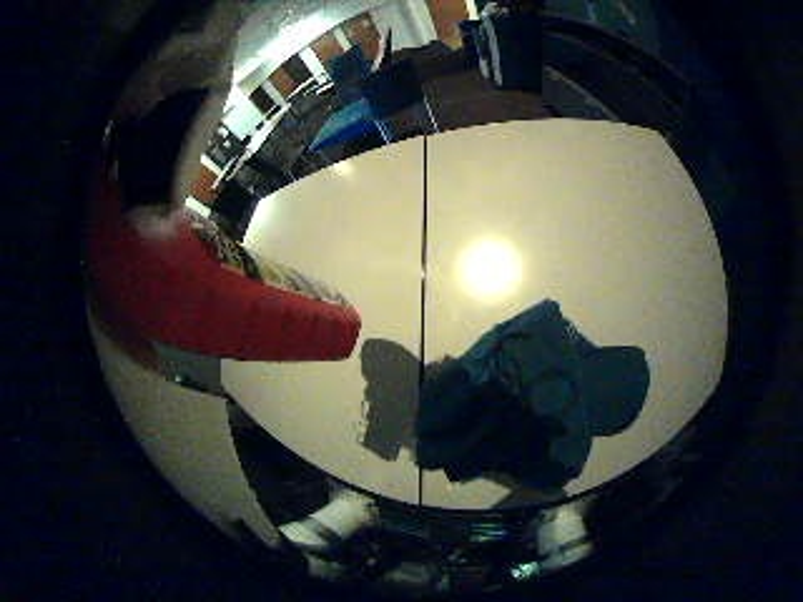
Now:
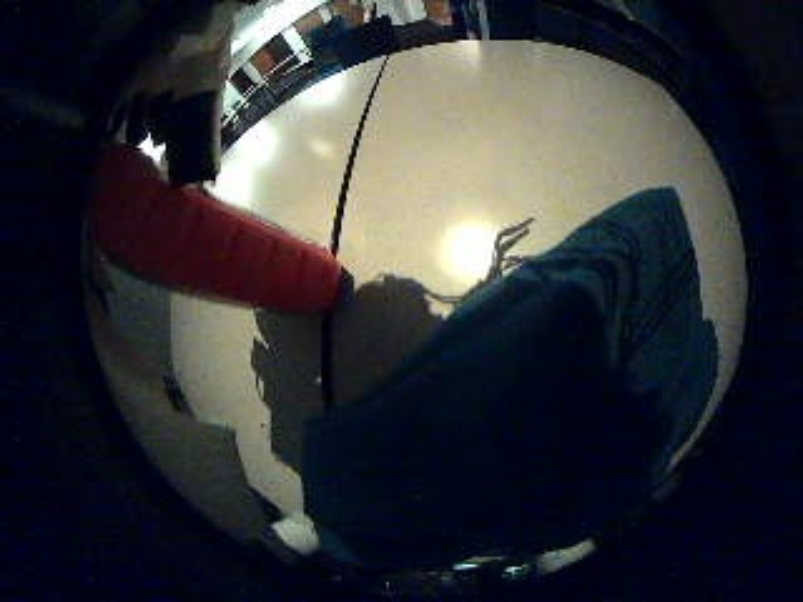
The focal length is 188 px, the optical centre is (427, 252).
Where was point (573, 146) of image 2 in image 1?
[548, 246]
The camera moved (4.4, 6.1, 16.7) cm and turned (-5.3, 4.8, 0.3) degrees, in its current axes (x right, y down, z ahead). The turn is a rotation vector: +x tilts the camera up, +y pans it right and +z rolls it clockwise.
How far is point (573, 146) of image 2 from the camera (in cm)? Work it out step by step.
Match in image 1: (548, 246)
Lens distortion: too large to triangulate
Depth ~ 13.3 cm
